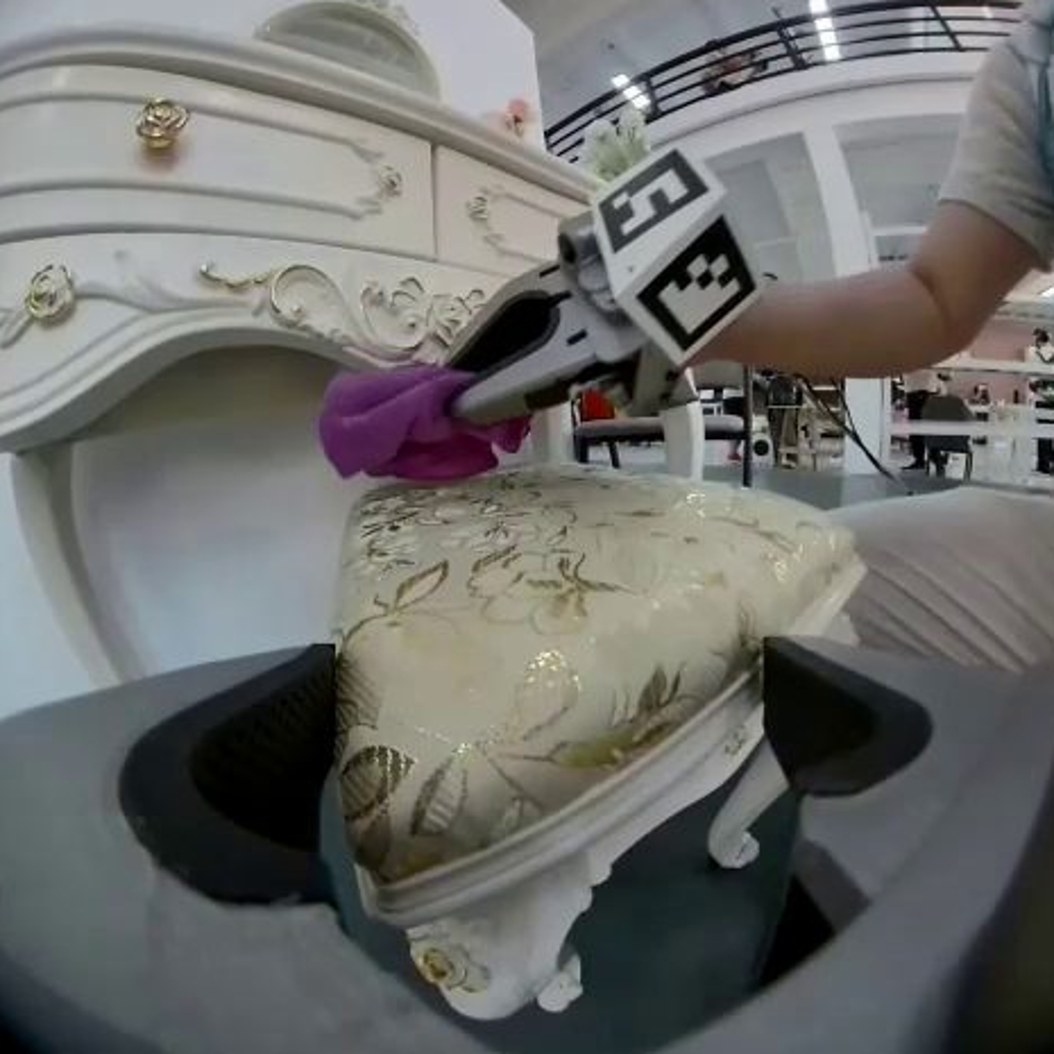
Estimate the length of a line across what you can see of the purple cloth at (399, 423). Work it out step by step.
True span ≈ 13.7 cm
Edge pixels: (318, 423), (529, 423)
Span in the image = 529 − 318 = 211 px
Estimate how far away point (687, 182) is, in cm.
11.7
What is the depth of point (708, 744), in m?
0.085
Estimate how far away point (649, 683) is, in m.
0.079
